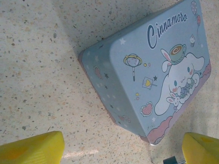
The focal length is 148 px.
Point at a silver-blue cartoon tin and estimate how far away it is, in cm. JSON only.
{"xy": [158, 70], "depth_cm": 16.3}
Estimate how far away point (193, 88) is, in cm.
21.3
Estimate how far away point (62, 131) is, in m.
0.179
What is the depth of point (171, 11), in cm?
16.7
